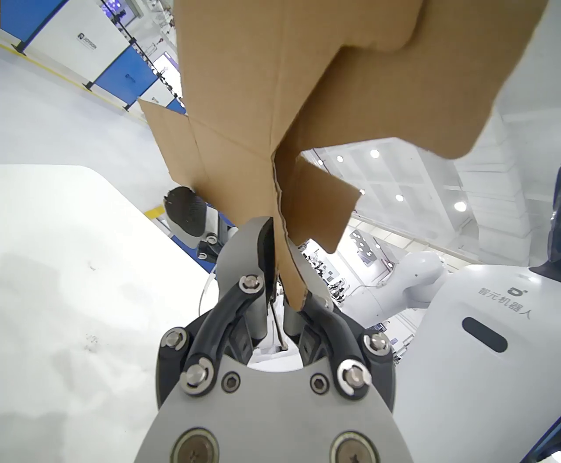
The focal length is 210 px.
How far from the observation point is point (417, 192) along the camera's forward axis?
508.4 cm

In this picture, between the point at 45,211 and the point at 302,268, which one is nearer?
the point at 302,268

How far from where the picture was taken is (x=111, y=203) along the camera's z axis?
50.7cm

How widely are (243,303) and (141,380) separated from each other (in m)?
0.313

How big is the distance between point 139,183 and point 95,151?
519 mm

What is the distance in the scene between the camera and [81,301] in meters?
0.287

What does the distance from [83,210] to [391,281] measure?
0.742 metres

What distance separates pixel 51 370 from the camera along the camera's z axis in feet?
0.663

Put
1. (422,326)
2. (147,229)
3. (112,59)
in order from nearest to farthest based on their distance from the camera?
(422,326), (147,229), (112,59)

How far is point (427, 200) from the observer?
16.293 ft

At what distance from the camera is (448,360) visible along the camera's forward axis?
32.0 cm

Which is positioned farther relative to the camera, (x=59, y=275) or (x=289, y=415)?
(x=59, y=275)

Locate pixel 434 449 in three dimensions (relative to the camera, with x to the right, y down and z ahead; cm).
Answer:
(23.9, 31.3, 27.0)

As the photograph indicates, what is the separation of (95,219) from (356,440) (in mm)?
551

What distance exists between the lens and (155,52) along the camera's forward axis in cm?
471.1

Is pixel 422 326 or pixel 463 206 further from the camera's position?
pixel 463 206

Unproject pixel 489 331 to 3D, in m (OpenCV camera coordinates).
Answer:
(0.322, 0.140, 0.285)

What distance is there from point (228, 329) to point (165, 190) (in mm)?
3397

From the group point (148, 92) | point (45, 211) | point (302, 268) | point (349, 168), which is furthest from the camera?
point (349, 168)

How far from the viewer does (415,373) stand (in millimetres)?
357

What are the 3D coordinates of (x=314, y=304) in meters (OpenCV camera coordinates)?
(0.017, 0.027, 0.084)

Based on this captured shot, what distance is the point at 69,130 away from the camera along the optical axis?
1.904 metres

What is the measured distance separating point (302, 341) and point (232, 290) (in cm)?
3.8
